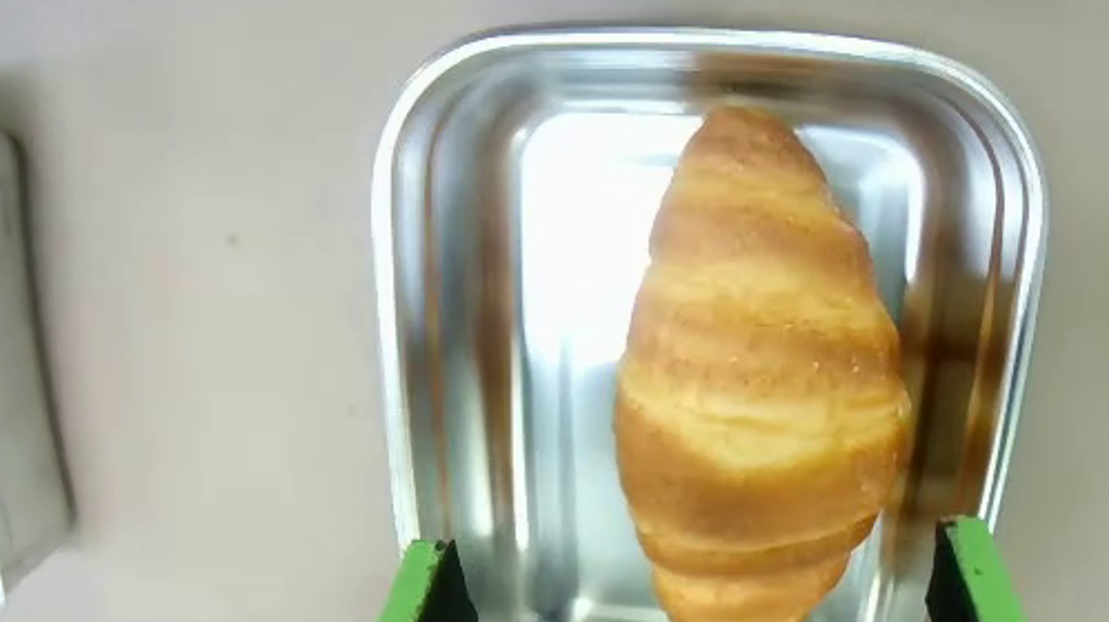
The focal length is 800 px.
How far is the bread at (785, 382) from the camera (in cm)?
16.4
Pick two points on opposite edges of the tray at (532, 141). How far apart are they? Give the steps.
True size: about 12.5 cm
Edges: (386, 403), (1010, 433)
Size in pixels = sqrt((1010 - 386)^2 + (433 - 403)^2) = 625 px
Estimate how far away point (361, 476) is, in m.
0.229
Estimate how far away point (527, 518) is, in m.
0.224
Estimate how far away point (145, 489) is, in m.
0.242
